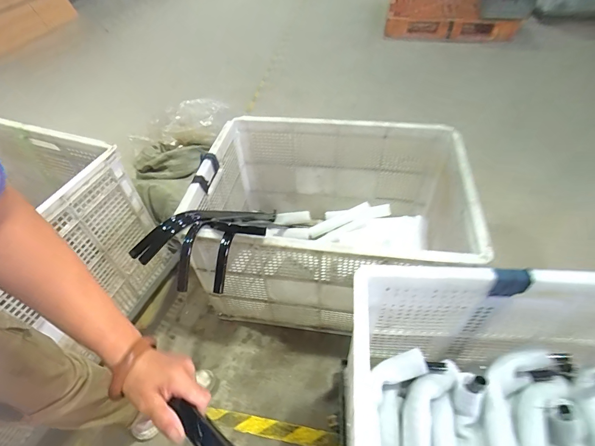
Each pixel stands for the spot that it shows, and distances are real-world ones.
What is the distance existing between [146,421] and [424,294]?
86.5 cm

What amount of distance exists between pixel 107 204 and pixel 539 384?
1.216 m

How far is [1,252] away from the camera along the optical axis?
1.121ft

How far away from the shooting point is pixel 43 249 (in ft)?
1.213

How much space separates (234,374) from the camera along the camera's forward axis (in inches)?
44.61

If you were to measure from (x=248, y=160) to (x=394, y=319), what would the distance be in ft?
3.032

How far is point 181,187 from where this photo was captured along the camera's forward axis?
1.348 m

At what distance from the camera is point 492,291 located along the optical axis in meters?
0.652

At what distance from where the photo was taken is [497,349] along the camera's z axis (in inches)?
33.00

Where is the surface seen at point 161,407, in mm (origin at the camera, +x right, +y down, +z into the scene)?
(-153, 207, 376)

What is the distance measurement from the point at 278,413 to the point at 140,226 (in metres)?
0.771

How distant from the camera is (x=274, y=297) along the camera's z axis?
3.650 ft

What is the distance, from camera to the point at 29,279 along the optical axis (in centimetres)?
36.2

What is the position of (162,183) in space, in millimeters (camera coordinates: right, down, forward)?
(-548, -161, 1359)

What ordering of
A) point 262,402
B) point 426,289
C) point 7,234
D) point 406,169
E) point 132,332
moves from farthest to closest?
point 406,169 > point 262,402 > point 426,289 > point 132,332 > point 7,234

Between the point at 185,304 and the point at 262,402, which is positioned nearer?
the point at 262,402

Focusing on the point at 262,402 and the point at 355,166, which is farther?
the point at 355,166

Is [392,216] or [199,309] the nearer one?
[199,309]

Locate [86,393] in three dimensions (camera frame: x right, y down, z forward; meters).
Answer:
(-0.467, 0.378, 0.742)

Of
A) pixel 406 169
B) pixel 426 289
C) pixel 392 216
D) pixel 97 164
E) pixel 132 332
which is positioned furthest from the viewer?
pixel 392 216

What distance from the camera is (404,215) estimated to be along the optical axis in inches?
58.41

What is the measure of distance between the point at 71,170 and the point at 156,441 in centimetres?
90.7

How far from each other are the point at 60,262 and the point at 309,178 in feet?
3.685
